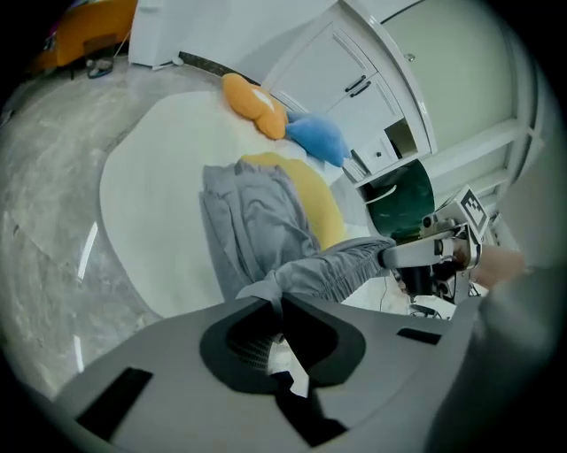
Which is nearer to the camera, would you say: the shorts @ x=256, y=230 or the spot at x=200, y=214?
Answer: the spot at x=200, y=214
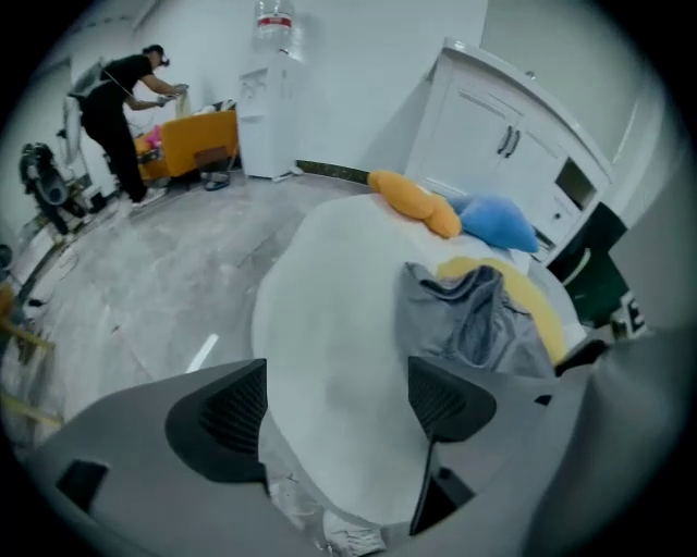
Which is nearer to the camera, would you say: the spot at x=256, y=187 or the spot at x=333, y=311?
Answer: the spot at x=333, y=311
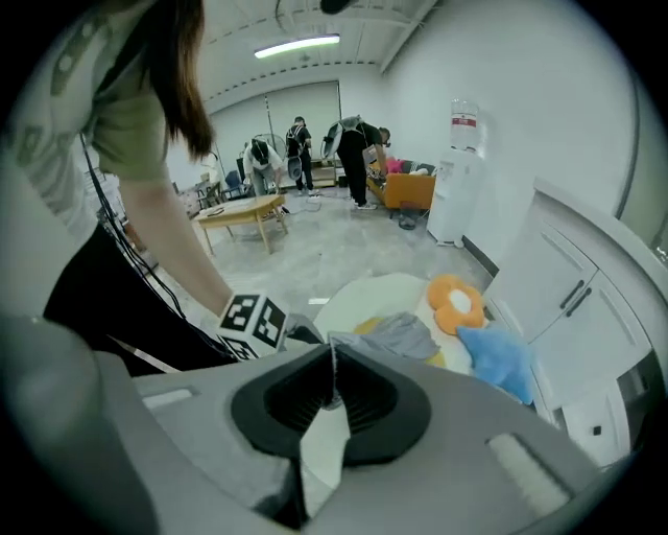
Which is nearer to the camera, would you say: the spot at x=365, y=311 or the spot at x=433, y=186?
Answer: the spot at x=365, y=311
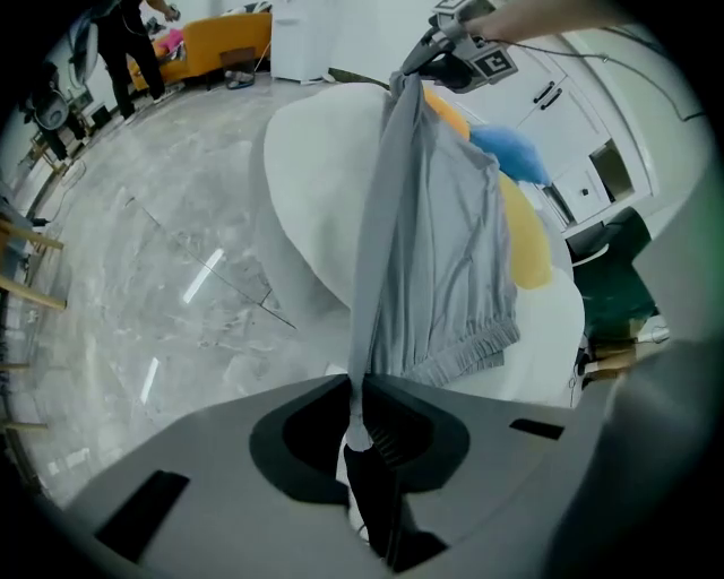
Which is nearer to the camera, would you say: the spot at x=380, y=388 or the spot at x=356, y=184?
Answer: the spot at x=380, y=388
